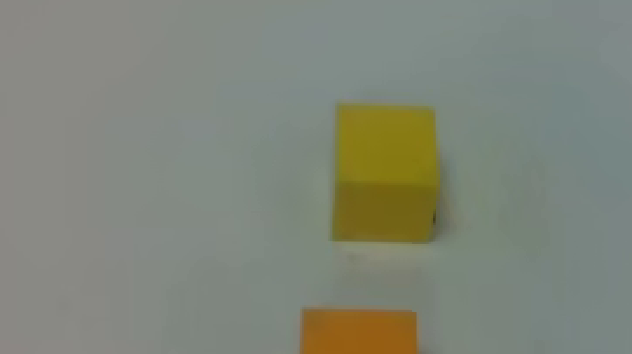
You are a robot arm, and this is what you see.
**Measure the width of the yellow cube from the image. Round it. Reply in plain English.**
Side to side, the width of the yellow cube is about 4 cm.

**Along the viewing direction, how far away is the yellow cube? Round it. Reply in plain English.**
The yellow cube sits 40 cm from the camera.

